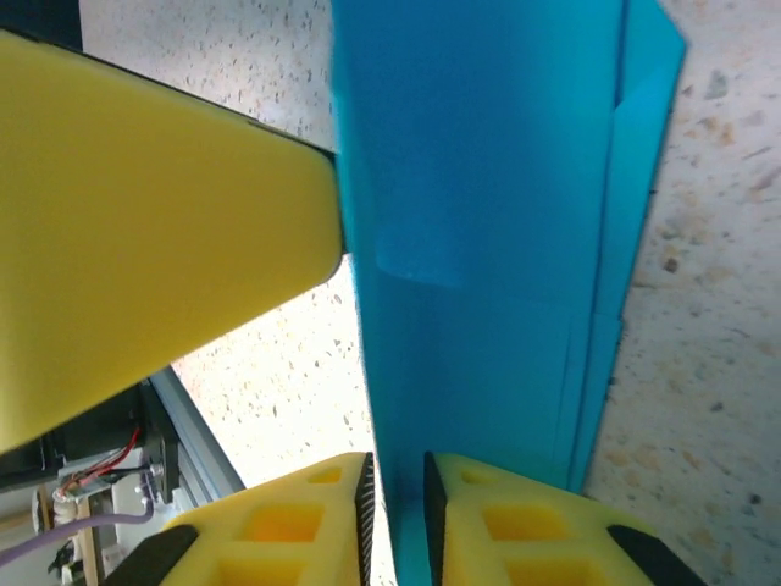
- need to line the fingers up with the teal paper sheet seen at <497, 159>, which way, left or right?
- Right.
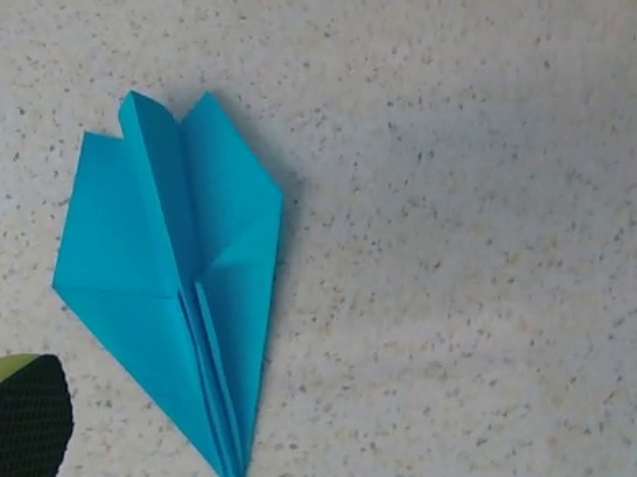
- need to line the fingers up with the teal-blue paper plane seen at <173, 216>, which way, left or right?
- Left.
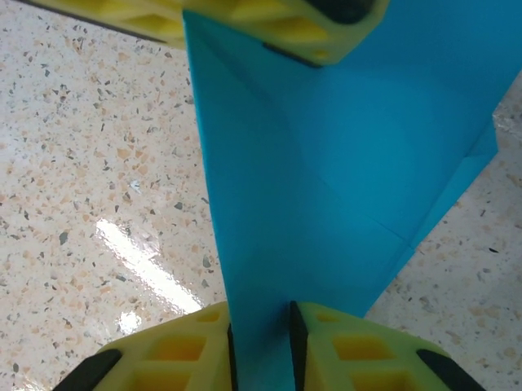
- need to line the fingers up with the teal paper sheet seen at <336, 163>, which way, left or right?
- Right.
